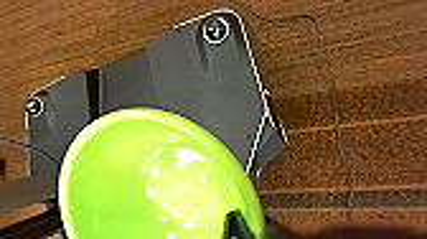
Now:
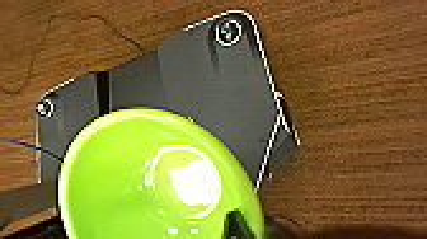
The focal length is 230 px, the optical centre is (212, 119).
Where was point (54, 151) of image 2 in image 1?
[43, 148]
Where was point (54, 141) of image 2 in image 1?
[45, 138]
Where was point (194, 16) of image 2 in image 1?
[184, 14]
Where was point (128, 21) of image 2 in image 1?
[116, 19]
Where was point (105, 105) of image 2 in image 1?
[95, 103]
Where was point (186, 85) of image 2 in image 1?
[176, 82]
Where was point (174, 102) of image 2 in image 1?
[164, 100]
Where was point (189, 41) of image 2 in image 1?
[178, 39]
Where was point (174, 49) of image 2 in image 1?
[163, 47]
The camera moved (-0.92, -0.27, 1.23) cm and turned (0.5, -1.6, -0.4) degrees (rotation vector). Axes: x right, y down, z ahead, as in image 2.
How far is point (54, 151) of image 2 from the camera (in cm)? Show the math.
In image 1: (43, 148)
Lens distortion: small
With the camera's turn undone = (43, 148) rotated by (-0.5, 1.6, 0.4) degrees = (52, 148)
Disparity in y = 148 - 151 = -3 px, too small to triangulate
Depth: about 61.7 cm
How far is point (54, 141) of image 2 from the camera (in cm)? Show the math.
In image 1: (45, 138)
Lens distortion: small
With the camera's turn undone = (45, 138) rotated by (-0.5, 1.6, 0.4) degrees = (54, 139)
Disparity in y = 139 - 141 = -2 px, too small to triangulate
Depth: about 62.1 cm
